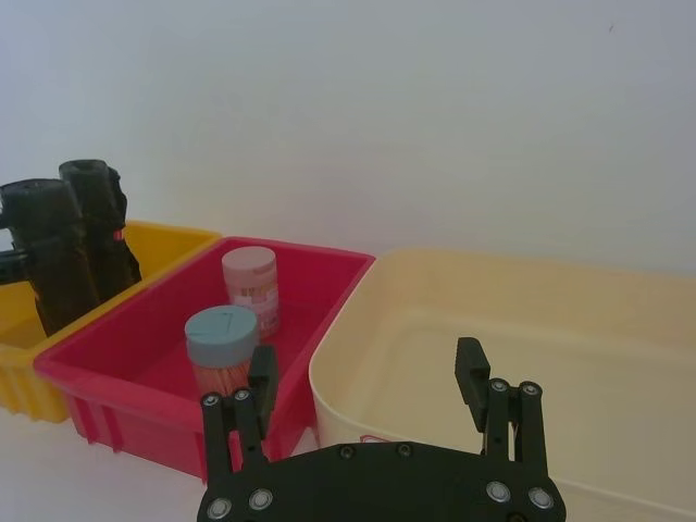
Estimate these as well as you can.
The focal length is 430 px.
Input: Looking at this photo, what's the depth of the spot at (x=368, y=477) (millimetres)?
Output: About 107 mm from the camera.
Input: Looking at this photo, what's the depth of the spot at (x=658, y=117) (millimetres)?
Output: About 389 mm from the camera.
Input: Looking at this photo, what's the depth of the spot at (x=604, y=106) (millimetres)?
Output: About 396 mm from the camera.
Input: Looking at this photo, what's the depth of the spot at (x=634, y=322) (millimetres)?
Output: About 403 mm from the camera.
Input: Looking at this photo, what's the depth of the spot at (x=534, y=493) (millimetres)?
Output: About 102 mm from the camera.
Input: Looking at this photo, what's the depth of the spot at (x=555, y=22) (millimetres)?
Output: About 378 mm from the camera.
